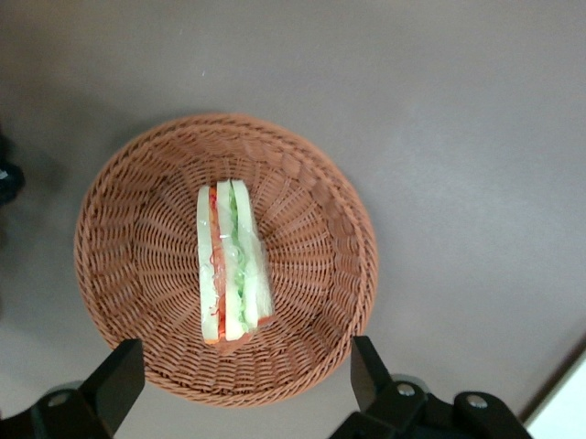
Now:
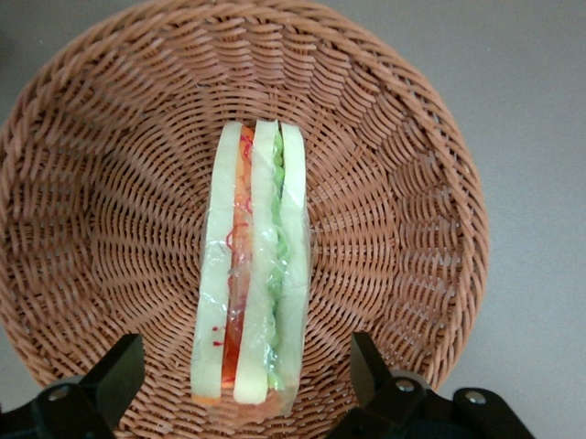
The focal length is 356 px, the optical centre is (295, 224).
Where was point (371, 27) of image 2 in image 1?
[277, 101]
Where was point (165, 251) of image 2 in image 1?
[185, 272]
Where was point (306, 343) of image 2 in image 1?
[288, 311]
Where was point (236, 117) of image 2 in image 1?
[206, 181]
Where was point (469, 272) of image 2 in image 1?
[361, 245]
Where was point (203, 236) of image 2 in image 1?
[198, 260]
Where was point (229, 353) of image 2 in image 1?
[220, 318]
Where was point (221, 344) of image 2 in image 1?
[215, 314]
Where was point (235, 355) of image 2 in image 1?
[223, 318]
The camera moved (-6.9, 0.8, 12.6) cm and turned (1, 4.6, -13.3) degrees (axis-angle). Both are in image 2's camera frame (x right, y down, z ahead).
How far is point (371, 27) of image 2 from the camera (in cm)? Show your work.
Same point in image 1: (277, 101)
Lens distortion: small
Without the rotation = (277, 101) rotated by (-1, -4.6, 13.3) degrees = (277, 103)
Disparity in x = 277 − 371 = -94 px
Pixels from centre = 277 − 295 = -18 px
Depth = (focal length × move right − pixels from centre × move ahead) / disparity = (356 × (-6.9) − (-18) × 12.6) / (-94) = (-2456.4 − (-226.8)) / (-94) = -2229.6 / (-94) = 23.7 cm
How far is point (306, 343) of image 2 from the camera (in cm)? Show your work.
Same point in image 1: (288, 311)
Lens distortion: small
Without the rotation = (288, 311) rotated by (-1, -4.6, 13.3) degrees = (239, 311)
Disparity in x = 239 − 306 = -67 px
Pixels from centre = 239 − 295 = -56 px
Depth = (focal length × move right − pixels from centre × move ahead) / disparity = (356 × (-6.9) − (-56) × 12.6) / (-67) = (-2456.4 − (-705.6)) / (-67) = -1750.8 / (-67) = 26.1 cm
